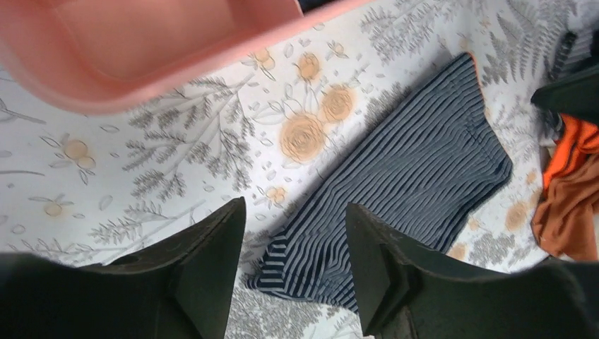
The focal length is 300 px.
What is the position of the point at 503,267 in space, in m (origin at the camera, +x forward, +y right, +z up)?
(0.412, 0.278, -0.130)

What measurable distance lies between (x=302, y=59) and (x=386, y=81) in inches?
3.18

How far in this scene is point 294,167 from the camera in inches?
9.98

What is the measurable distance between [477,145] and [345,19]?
19.9cm

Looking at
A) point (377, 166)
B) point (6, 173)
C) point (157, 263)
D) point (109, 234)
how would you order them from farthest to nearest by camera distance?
point (377, 166), point (109, 234), point (6, 173), point (157, 263)

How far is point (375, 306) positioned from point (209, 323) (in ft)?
0.16

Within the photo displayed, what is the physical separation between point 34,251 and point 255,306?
0.17m

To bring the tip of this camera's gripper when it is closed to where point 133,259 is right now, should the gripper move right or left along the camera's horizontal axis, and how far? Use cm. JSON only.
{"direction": "left", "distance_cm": 4.3}

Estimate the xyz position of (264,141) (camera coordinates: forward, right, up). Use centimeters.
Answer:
(23.8, -2.9, 2.4)

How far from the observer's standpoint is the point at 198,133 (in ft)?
0.72

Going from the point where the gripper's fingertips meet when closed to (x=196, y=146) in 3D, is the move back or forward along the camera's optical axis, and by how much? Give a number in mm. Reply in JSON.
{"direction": "forward", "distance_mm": 71}

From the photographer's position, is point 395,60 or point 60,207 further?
point 395,60

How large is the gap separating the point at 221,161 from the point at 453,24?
0.800 ft

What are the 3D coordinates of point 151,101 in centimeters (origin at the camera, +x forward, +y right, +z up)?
(20.1, -10.0, 4.8)

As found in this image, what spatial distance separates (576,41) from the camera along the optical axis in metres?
0.33

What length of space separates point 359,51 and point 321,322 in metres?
0.26

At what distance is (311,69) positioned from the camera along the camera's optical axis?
9.37 inches

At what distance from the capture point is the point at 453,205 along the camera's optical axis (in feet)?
1.09

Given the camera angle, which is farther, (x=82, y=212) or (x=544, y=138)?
(x=544, y=138)

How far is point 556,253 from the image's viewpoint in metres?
0.44

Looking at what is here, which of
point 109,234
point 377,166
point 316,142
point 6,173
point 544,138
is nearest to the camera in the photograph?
point 6,173

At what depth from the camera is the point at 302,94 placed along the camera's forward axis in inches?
9.47

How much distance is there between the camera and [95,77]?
183 mm

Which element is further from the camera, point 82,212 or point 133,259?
point 82,212

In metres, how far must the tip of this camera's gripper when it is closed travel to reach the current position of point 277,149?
0.10

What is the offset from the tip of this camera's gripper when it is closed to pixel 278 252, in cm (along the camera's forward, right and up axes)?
(10.4, -1.6, -4.8)

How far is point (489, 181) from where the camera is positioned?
0.34 m
